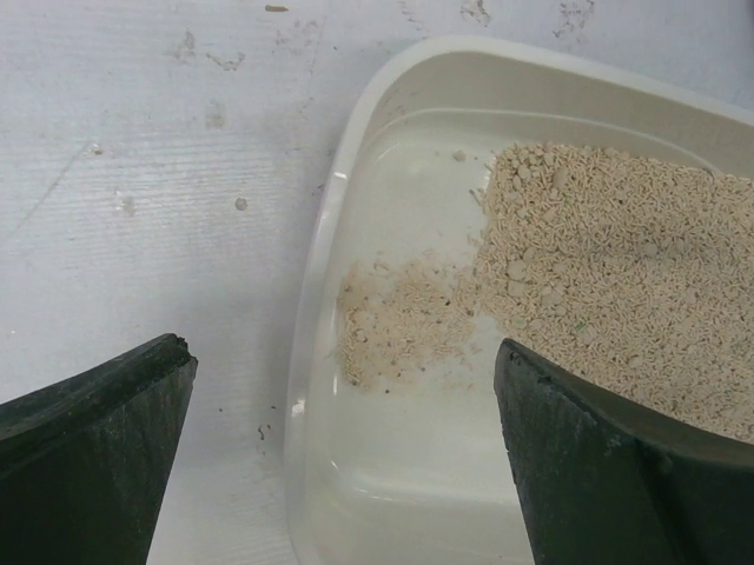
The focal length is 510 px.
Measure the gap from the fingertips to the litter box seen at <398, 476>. 195 mm away.
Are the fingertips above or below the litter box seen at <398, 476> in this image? In the image, the fingertips are above the litter box seen at <398, 476>.
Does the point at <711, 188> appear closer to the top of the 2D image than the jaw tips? Yes.
